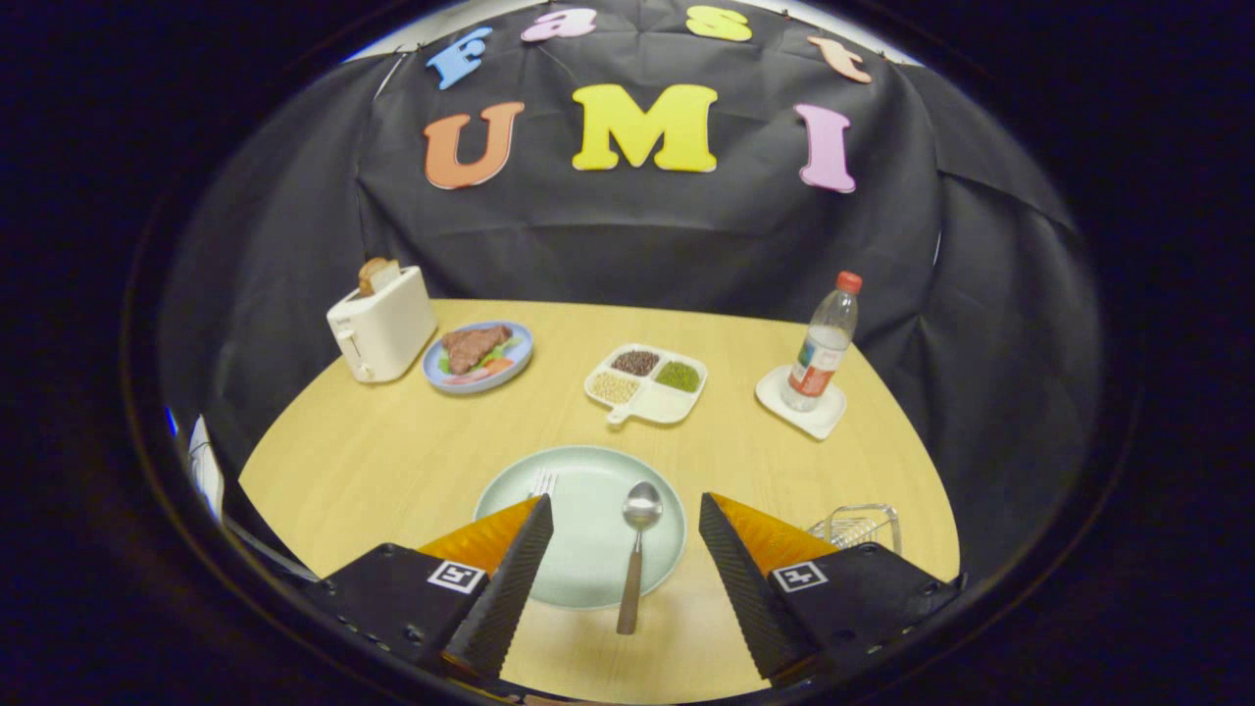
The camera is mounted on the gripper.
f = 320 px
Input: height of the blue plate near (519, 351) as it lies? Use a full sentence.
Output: The blue plate near (519, 351) rises 40mm from the work surface.
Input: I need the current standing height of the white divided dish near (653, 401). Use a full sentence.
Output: In this pose, the height of the white divided dish near (653, 401) is 19mm.
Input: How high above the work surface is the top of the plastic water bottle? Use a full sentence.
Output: The top of the plastic water bottle is 222mm above the work surface.
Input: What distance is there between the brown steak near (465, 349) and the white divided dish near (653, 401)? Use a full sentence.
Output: distance from the brown steak near (465, 349) to the white divided dish near (653, 401) is roughly 314mm
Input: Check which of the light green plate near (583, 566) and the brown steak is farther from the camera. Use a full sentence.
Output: Given the light green plate near (583, 566) and the brown steak, the farther one from the lens is the brown steak.
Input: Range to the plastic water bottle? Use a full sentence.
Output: Looking through the camera, the plastic water bottle is about 345mm away.
